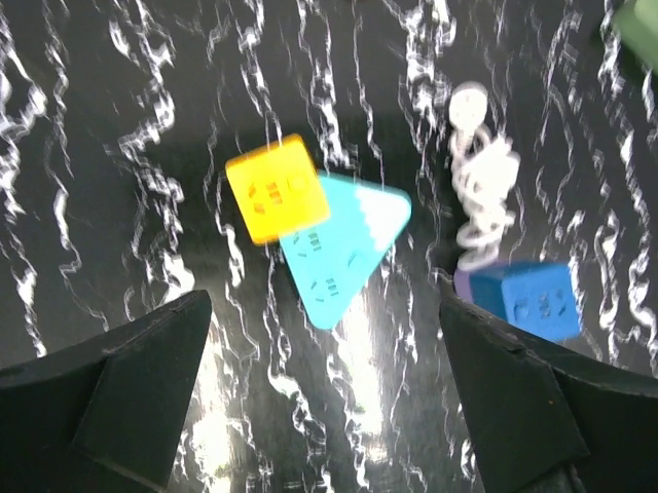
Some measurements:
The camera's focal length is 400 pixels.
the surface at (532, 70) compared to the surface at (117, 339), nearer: the surface at (117, 339)
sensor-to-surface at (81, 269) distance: 13.7 in
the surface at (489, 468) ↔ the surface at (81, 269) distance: 14.2 in
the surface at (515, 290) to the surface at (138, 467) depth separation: 8.5 in
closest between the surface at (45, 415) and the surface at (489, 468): the surface at (45, 415)
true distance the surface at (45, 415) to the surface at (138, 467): 1.6 in
